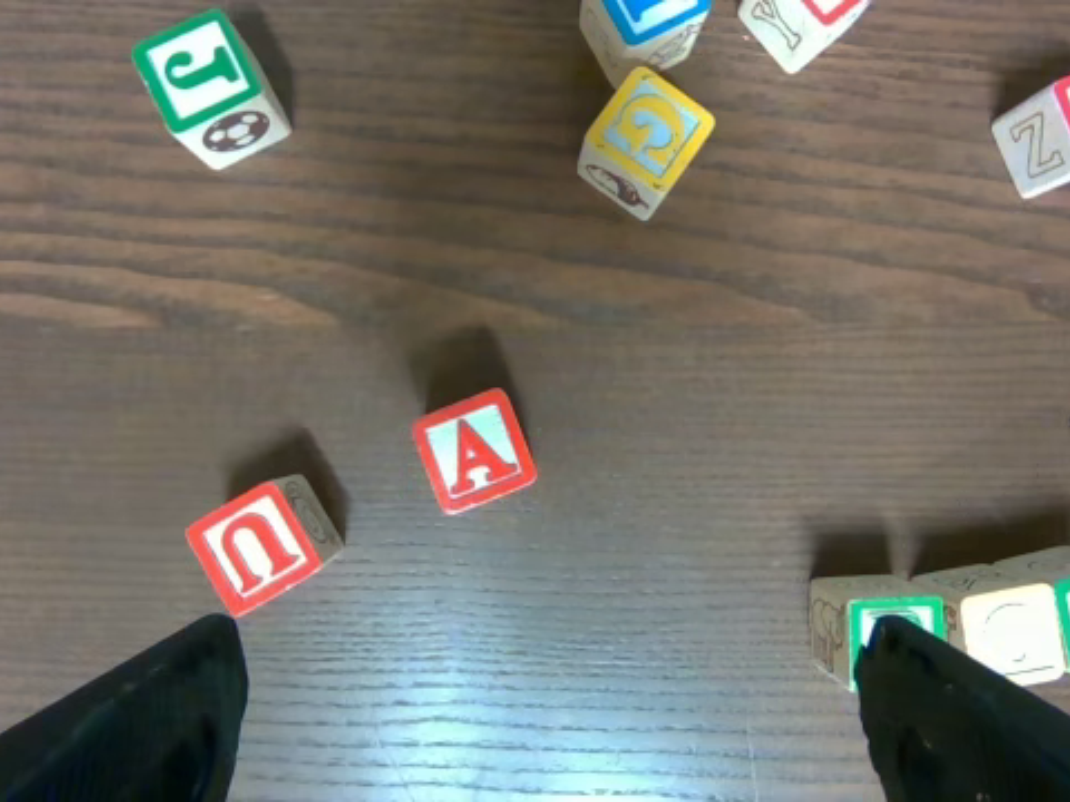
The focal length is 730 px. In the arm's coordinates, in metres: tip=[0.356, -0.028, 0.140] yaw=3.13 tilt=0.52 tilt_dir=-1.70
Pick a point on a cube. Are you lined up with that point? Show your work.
Cube: at (478, 448)
Going straight down, the gripper lands at: (514, 528)
Offset right in the picture ≈ -0.011 m
Offset up in the picture ≈ 0.027 m
Picture right, in the arm's axes = (cos(yaw), sin(yaw)) = (cos(3.13), sin(3.13)) = (-1.000, 0.012)
Picture up, in the arm's axes = (-sin(yaw), cos(yaw)) = (-0.012, -1.000)
Move = offset right · picture right + offset up · picture up = -0.011 · (-1.000, 0.012) + 0.027 · (-0.012, -1.000) = (0.011, -0.027) m
New position = tip + move = (0.356, -0.028) + (0.011, -0.027) = (0.367, -0.055) m
Length of the move = √(0.011² + (-0.027)²) = 0.029 m
Lined up (within 0.02 m)? 0.029 ≥ 0.02, so no
